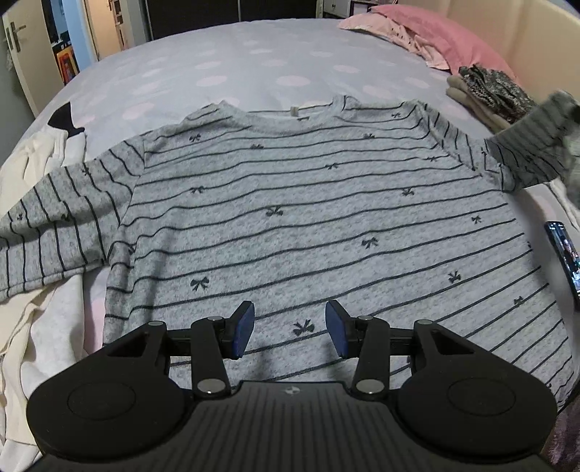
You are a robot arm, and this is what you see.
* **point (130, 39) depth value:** 54 inches
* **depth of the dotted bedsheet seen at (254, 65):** 22 inches
